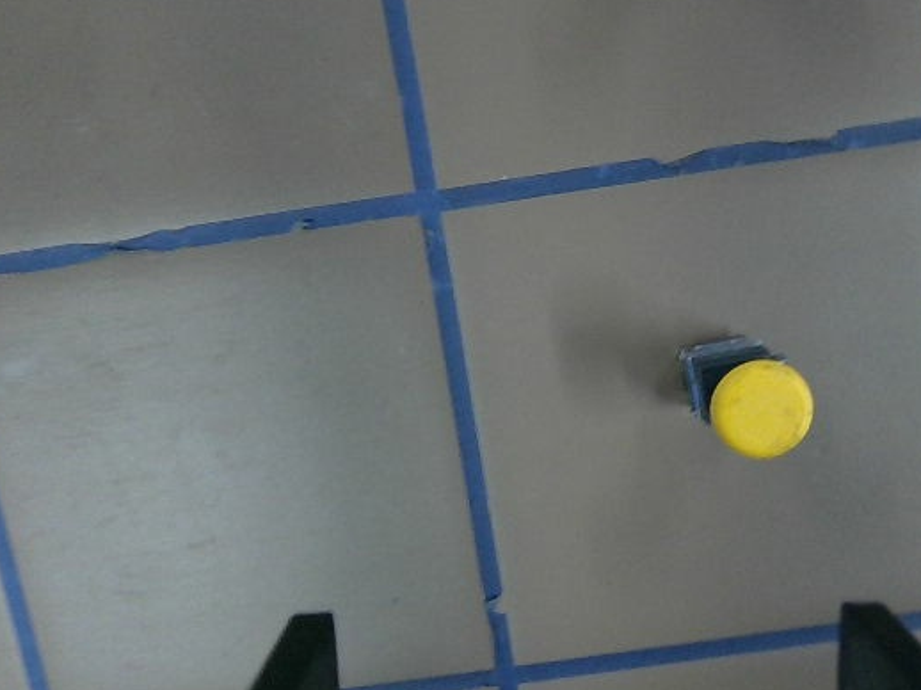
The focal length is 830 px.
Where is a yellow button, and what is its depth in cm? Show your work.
Position in the image: (763, 401)
Endpoints: (726, 444), (797, 373)
Apparent size = sqrt((797 - 726)^2 + (444 - 373)^2) = 100 px
Physical size: about 3.8 cm
Distance = focal length * physical size / apparent size = 830 * 3.8 / 100 = 31.5 cm
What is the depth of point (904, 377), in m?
0.387
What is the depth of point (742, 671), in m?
0.413
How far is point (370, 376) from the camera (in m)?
0.391
